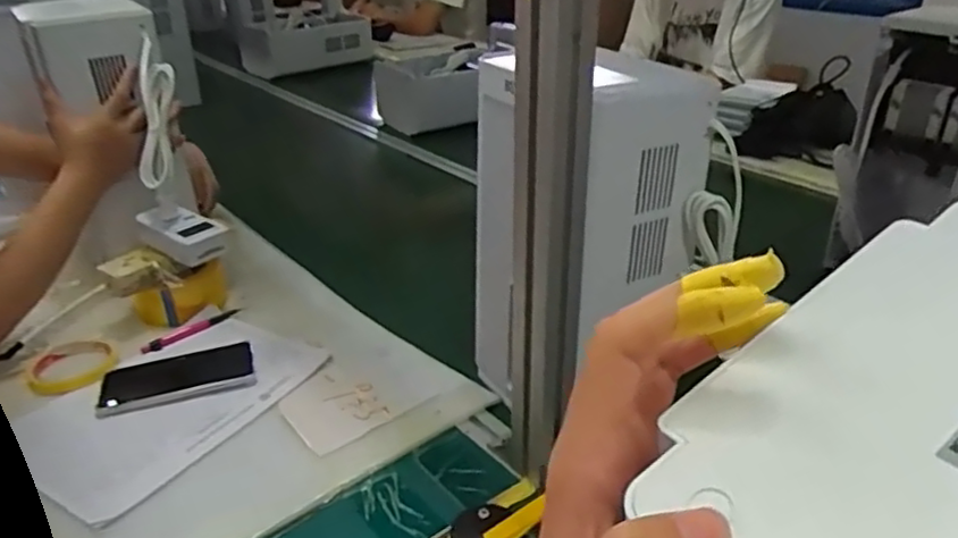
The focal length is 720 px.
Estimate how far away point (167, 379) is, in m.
0.80
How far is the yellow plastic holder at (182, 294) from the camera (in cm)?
93.7
